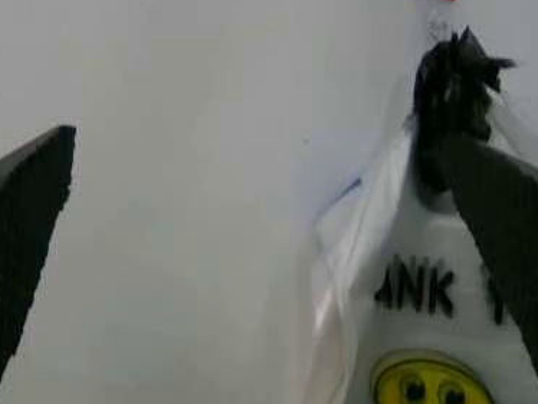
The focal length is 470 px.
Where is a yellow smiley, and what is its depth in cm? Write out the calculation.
Location: (432, 398)
Edge pixels: (374, 400), (492, 400)
Size in pixels = 492 - 374 = 118 px
Real size ≈ 11.0 cm
Depth = focal length × real size / size in pixels = 470 × 11.0 / 118 = 43.8 cm
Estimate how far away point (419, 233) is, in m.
0.471
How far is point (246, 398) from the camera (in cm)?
46.8
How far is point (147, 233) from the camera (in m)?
0.456
